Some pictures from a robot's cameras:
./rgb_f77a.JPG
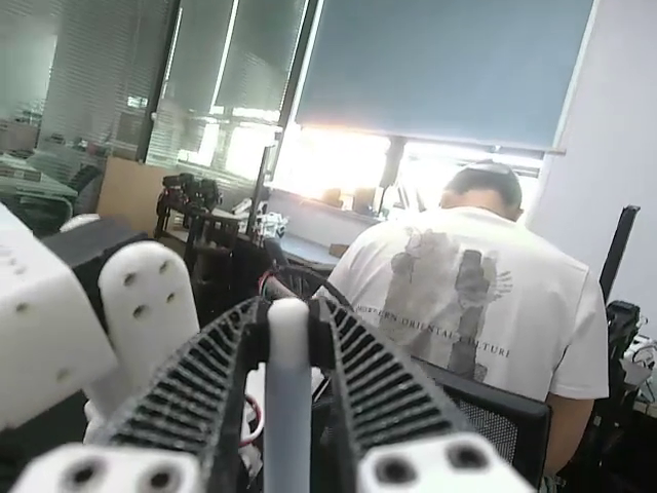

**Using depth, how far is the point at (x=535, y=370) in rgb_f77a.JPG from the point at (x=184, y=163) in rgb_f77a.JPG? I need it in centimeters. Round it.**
Around 245 centimetres, point to point.

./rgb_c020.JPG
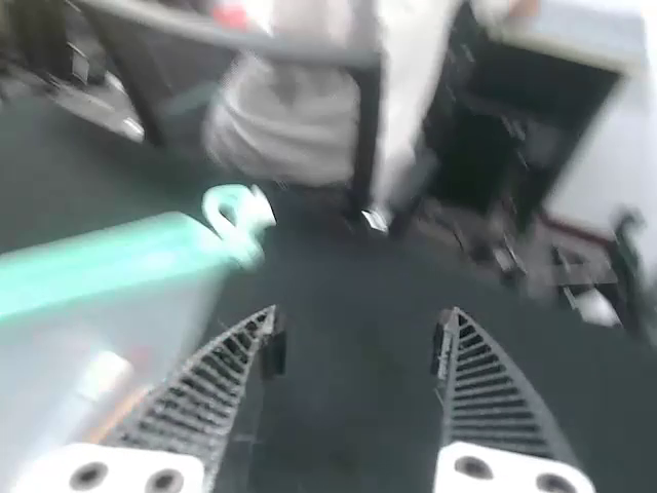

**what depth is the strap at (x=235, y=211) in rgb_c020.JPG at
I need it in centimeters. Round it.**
Its depth is about 51 centimetres.

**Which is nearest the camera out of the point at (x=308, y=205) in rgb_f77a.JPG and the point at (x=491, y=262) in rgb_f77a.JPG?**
The point at (x=491, y=262) in rgb_f77a.JPG is the nearer one.

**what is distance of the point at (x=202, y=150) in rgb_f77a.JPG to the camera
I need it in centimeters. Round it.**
I'd say 287 centimetres.

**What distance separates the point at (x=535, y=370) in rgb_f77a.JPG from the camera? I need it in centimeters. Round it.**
Close to 77 centimetres.

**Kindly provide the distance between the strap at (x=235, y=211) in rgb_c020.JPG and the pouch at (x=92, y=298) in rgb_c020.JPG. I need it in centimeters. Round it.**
Roughly 16 centimetres.

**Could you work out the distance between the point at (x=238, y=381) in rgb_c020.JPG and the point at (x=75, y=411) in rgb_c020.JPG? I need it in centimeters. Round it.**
Looks like 30 centimetres.

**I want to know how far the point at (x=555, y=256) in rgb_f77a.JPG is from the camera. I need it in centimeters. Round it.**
It's 81 centimetres away.

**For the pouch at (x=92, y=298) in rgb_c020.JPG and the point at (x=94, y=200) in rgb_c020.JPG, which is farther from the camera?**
Farther: the point at (x=94, y=200) in rgb_c020.JPG

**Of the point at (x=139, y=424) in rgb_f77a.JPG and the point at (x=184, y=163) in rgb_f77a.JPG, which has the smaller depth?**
Going with the point at (x=139, y=424) in rgb_f77a.JPG.

